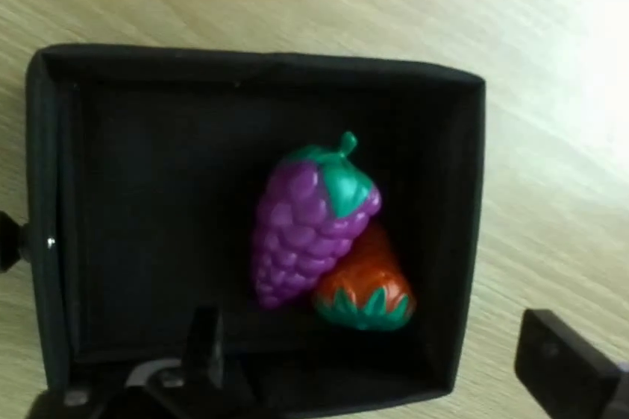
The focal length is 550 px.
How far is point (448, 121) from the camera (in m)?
0.23
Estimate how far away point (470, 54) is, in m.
0.27
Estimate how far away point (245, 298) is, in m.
0.27
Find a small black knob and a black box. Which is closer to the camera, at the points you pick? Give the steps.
Small black knob: pixel (4, 237), depth ≈ 20.4 cm
Black box: pixel (163, 127), depth ≈ 24.2 cm
Compare the depths: 20.4 < 24.2
Answer: small black knob
